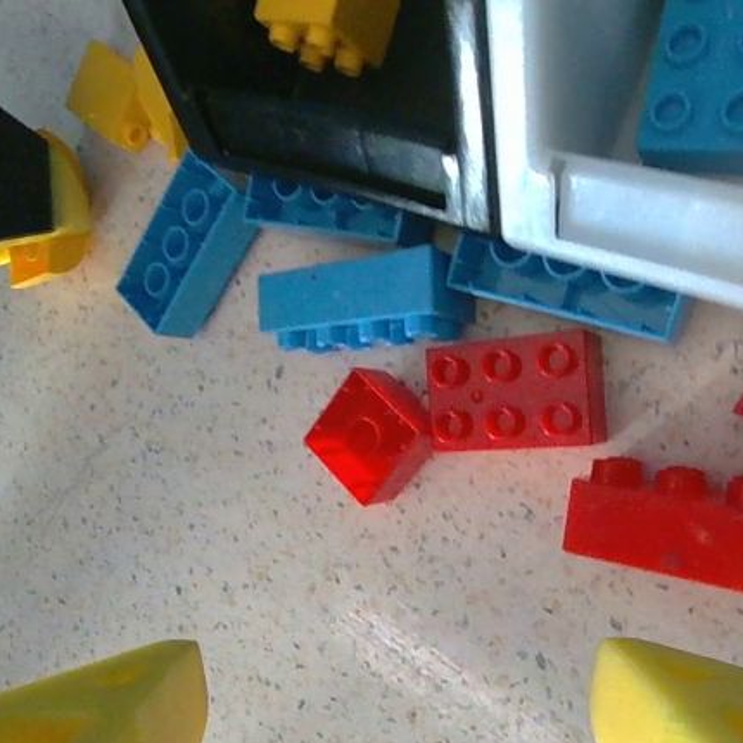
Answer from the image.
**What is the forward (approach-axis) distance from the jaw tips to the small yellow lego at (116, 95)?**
24.1 cm.

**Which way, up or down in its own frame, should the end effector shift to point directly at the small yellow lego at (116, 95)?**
Up.

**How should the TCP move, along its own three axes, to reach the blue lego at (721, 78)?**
Right: 7.7 cm, up: 7.5 cm, forward: 11.0 cm.

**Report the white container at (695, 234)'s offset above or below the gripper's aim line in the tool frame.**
Up: 4.4 cm.

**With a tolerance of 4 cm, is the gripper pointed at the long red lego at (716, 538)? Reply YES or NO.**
NO.

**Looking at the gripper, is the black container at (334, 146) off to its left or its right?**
Left.

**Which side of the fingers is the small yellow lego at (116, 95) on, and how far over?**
Left: 11.5 cm.

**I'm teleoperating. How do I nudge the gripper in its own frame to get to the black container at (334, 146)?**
Left: 1.7 cm, up: 5.7 cm, forward: 14.2 cm.

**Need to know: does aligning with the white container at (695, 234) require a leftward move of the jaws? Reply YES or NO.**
NO.

